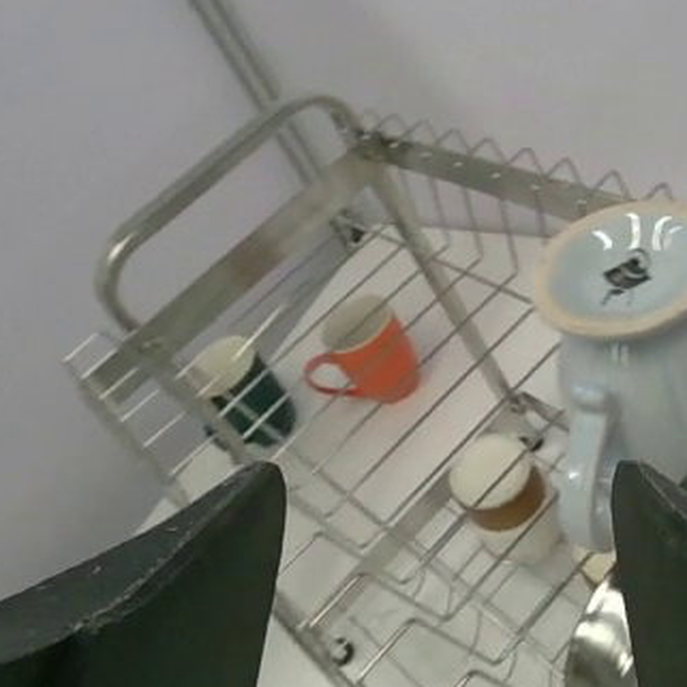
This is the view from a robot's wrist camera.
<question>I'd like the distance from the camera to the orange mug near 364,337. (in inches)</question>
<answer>I'd estimate 34.9 in.</answer>
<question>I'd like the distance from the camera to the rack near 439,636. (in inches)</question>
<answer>I'd estimate 27.6 in.</answer>
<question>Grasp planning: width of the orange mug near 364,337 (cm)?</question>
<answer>Looks like 9.4 cm.</answer>
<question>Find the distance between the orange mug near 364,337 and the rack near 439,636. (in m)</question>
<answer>My estimate is 0.327 m.</answer>
